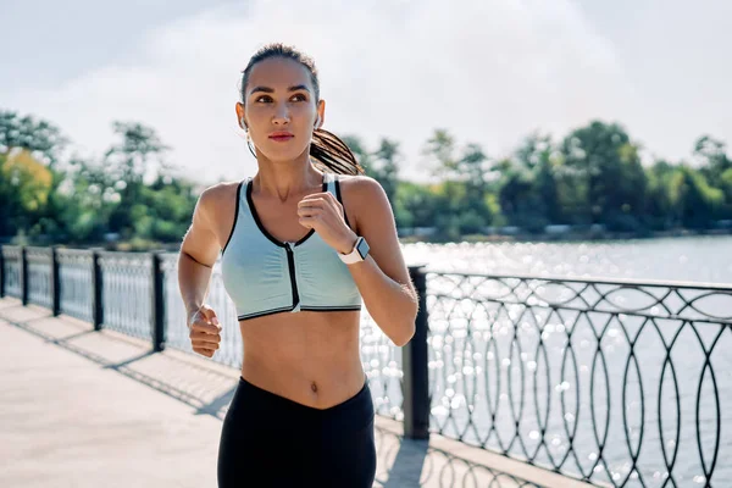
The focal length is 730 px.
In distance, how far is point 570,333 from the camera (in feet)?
14.6

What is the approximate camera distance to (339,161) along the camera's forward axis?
2076 millimetres

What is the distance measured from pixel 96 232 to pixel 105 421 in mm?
57996

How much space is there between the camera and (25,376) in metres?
6.90

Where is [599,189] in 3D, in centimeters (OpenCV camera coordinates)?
(2525, -587, 7844)

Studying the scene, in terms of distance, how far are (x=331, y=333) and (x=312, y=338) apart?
0.14 feet

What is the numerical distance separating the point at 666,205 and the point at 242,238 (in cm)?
8456

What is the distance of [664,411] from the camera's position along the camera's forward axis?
1107cm

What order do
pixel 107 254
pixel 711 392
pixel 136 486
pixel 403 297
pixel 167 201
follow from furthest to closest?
pixel 167 201, pixel 711 392, pixel 107 254, pixel 136 486, pixel 403 297

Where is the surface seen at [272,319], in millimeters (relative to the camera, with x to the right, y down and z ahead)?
(-219, 176, 1702)

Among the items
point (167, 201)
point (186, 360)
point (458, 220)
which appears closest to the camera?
point (186, 360)

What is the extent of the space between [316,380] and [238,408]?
0.67ft

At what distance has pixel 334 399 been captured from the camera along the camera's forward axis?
1.69 meters

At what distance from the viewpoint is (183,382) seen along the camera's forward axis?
662 centimetres

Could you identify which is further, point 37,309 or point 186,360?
point 37,309

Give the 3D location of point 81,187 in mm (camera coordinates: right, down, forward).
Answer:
(-24541, -4887, 62531)

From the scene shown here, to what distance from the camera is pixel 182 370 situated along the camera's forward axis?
7191 millimetres

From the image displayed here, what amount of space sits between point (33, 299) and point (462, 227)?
64454 millimetres

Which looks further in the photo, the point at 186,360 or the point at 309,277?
the point at 186,360

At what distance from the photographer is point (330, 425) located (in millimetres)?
1662

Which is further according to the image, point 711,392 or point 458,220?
point 458,220

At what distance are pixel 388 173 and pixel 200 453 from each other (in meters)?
73.8

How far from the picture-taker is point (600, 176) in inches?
3103
